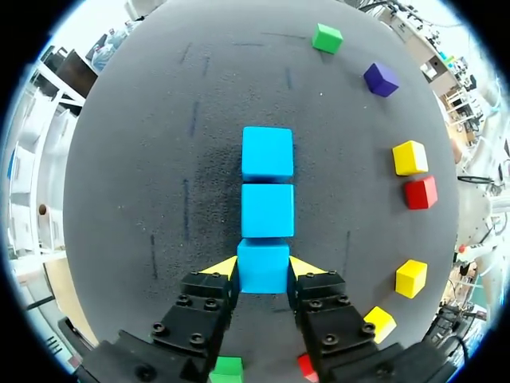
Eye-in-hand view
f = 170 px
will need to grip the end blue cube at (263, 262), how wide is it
Probably around 2.9 cm.
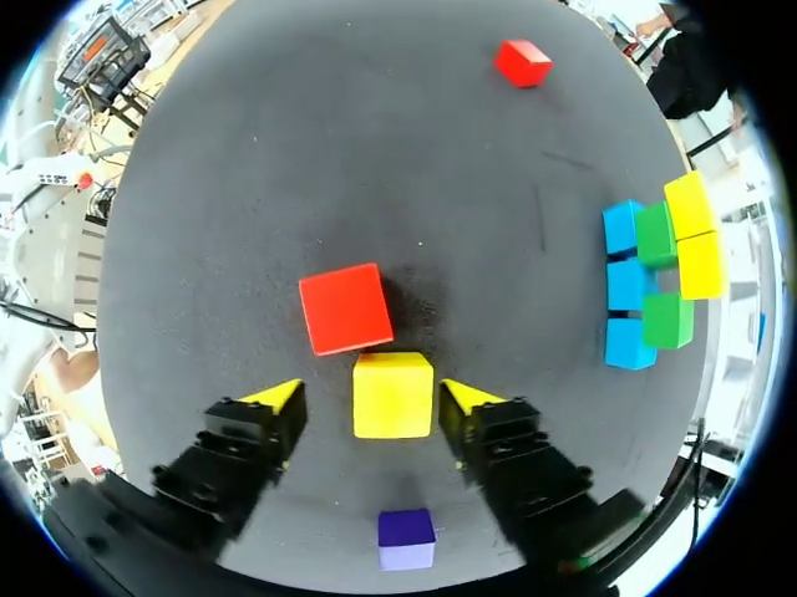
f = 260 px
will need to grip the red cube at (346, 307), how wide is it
Probably around 3.0 cm.
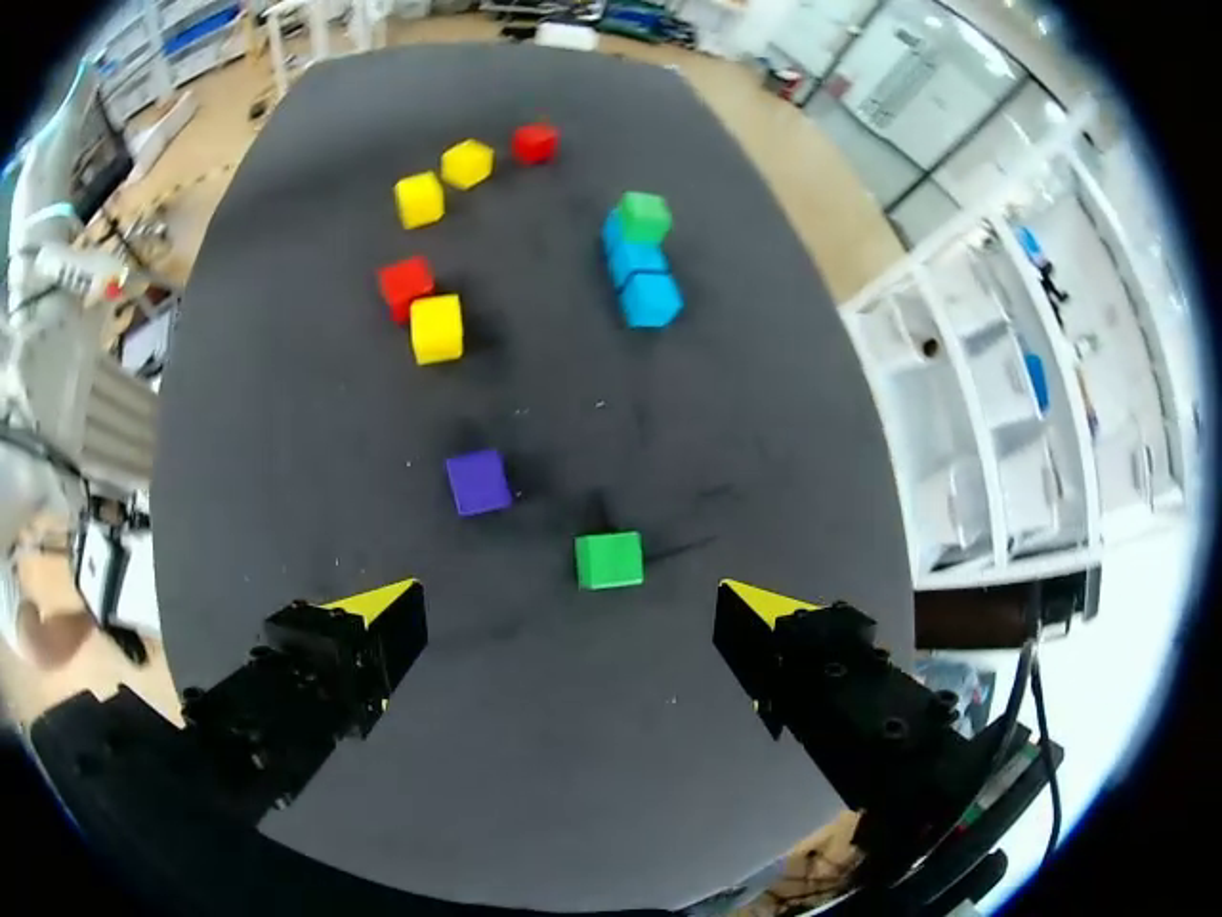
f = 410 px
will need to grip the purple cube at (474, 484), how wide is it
Probably around 3.1 cm.
